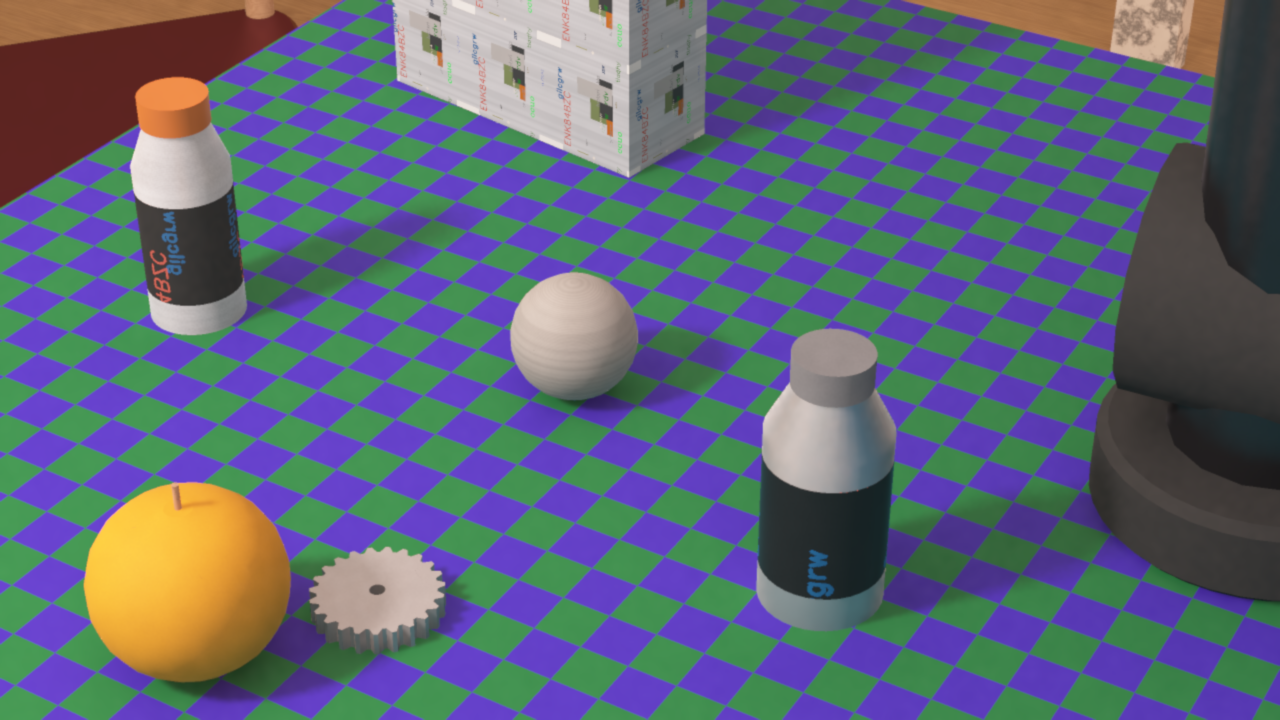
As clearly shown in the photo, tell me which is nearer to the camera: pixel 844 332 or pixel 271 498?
pixel 844 332

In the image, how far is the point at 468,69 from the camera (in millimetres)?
1150

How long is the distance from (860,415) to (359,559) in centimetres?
19.9

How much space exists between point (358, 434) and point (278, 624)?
0.147m

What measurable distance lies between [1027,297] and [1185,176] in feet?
0.667

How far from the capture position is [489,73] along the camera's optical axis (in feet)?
3.743

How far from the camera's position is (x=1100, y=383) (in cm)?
96.3

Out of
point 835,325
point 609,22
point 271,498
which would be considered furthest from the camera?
point 609,22

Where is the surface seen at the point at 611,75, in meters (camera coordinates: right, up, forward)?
(-0.014, 0.136, 1.084)

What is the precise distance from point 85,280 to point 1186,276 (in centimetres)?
49.7

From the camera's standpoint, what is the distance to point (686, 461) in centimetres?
91.7

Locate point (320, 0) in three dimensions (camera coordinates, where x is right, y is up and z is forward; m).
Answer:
(-0.470, 0.529, 3.345)

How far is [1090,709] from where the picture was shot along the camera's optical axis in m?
0.797

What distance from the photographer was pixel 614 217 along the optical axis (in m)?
1.077

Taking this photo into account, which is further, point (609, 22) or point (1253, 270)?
point (609, 22)

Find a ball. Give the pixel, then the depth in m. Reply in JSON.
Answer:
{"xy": [574, 336], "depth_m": 0.917}

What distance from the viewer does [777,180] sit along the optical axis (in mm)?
1106

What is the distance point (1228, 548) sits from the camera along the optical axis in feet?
2.731
